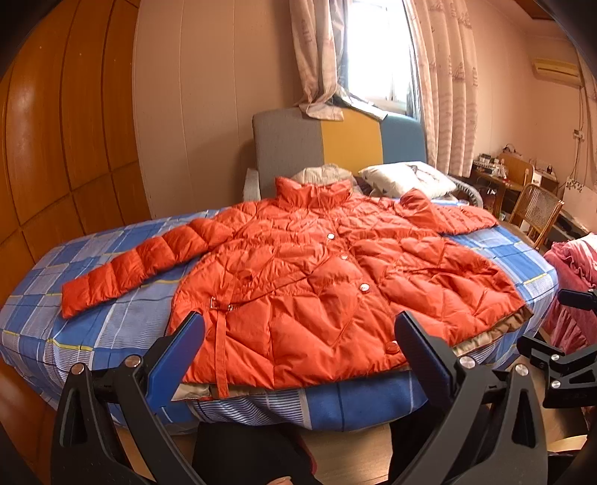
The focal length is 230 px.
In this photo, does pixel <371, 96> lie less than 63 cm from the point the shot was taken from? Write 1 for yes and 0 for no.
0
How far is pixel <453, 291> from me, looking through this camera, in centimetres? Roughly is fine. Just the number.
26
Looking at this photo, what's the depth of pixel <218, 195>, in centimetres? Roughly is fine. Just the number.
152
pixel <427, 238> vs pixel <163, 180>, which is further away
pixel <163, 180>
